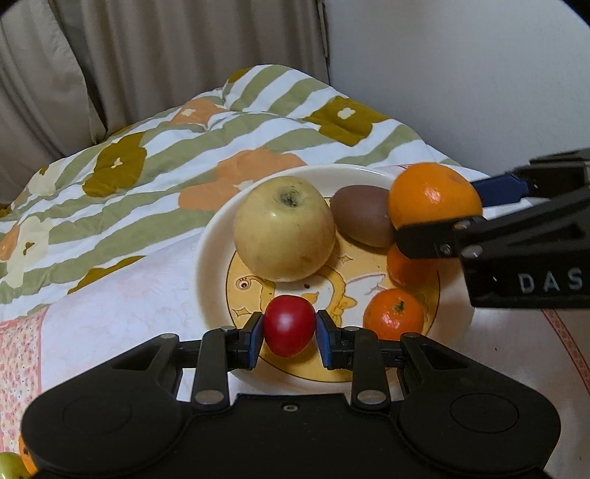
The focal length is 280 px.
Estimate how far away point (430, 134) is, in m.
0.783
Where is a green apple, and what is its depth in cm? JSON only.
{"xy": [283, 223], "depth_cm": 16.5}
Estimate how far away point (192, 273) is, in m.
0.181
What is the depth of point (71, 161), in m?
0.746
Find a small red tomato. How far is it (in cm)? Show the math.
Position in the image: (290, 316)
Edges: (285, 357), (292, 295)
Size in the image = √((292 - 285)² + (357 - 295)²) = 62 px
Physical size ≈ 3.4 cm
Depth = focal length · physical size / size in the image = 280 · 3.4 / 62 = 15.4 cm
